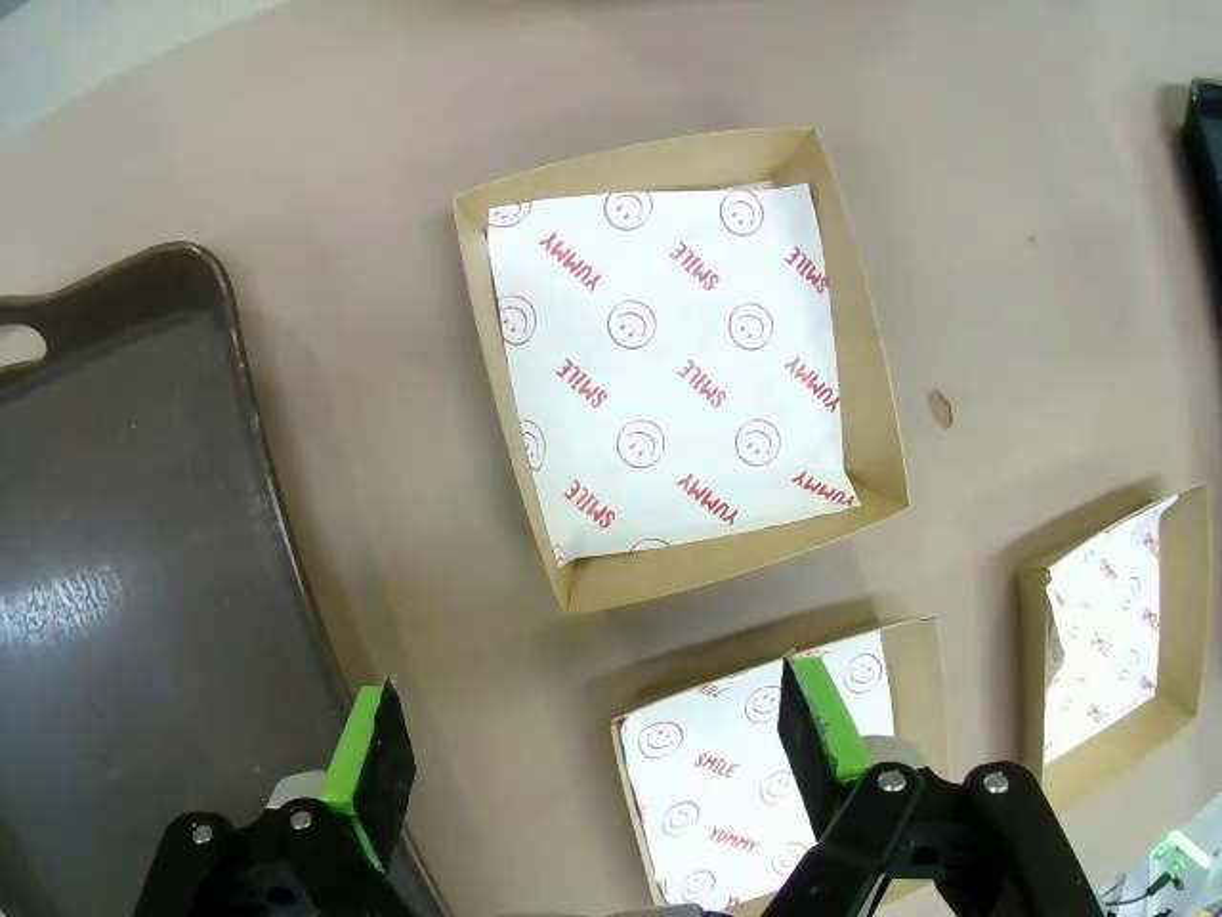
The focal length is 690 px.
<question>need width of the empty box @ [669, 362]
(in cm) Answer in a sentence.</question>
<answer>The width across the empty box @ [669, 362] works out to 13.8 centimeters.</answer>
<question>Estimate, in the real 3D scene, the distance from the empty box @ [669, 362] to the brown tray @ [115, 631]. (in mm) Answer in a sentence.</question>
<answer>Measured point to point, the empty box @ [669, 362] and the brown tray @ [115, 631] are 254 millimeters apart.</answer>
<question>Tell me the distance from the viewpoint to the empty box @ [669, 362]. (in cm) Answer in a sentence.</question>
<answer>The empty box @ [669, 362] has a depth from the camera of 25.6 centimeters.</answer>
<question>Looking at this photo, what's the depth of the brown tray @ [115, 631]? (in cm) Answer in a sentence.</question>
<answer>The distance between the lens and the brown tray @ [115, 631] is 23.6 centimeters.</answer>
